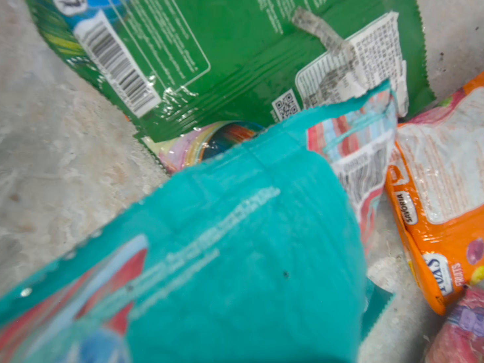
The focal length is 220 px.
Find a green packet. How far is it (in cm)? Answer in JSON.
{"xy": [190, 47], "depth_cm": 8.8}
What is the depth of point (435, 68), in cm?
15.3
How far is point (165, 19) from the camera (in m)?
0.085
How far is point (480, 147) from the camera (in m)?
0.112
